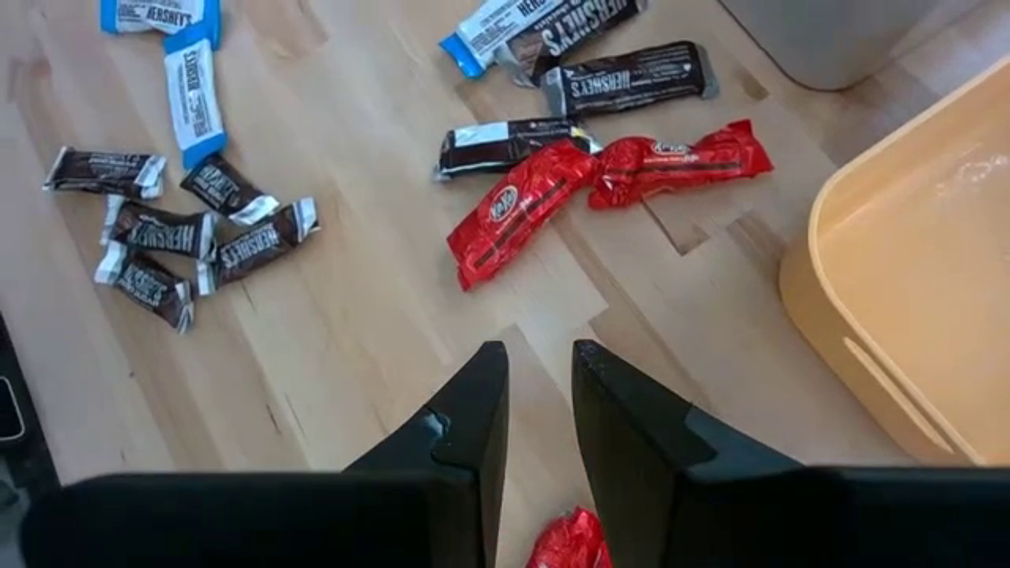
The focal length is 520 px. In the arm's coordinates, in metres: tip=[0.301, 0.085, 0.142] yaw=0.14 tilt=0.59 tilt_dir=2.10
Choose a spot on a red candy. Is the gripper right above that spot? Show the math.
Red candy: pixel (647, 166)
Where the gripper would land: (598, 374)
Gap right in the picture ≈ 0.027 m
Gap up in the picture ≈ 0.096 m
Picture right, in the arm's axes = (cos(yaw), sin(yaw)) = (cos(0.14), sin(0.14)) = (0.990, 0.140)
Picture up, in the arm's axes = (-sin(yaw), cos(yaw)) = (-0.140, 0.990)
Move = gap right × picture right + gap up × picture up = 0.027 × (0.990, 0.140) + 0.096 × (-0.140, 0.990) = (0.013, 0.099) m
Goal = tip + move = (0.301, 0.085) + (0.013, 0.099) = (0.314, 0.184) m
Length of the move = √(0.013² + 0.099²) = 0.100 m
Lined up (within 0.02 m)? 0.100 ≥ 0.02, so no
